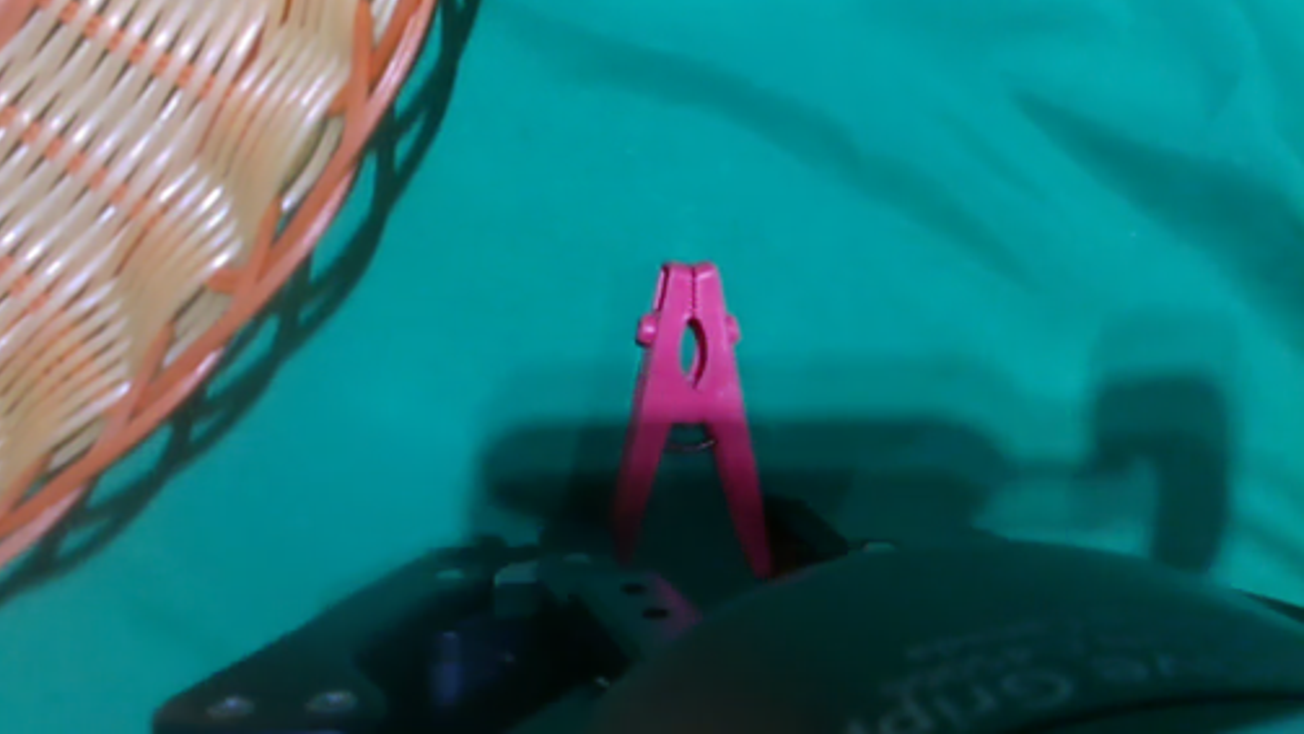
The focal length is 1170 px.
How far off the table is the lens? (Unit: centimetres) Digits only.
20.8
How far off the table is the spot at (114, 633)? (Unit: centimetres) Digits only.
0.0
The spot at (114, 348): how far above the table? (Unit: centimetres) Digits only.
2.0
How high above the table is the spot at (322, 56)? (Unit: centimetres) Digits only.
2.2
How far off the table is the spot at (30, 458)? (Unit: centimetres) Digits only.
2.7
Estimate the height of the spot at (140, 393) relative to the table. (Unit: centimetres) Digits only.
3.1
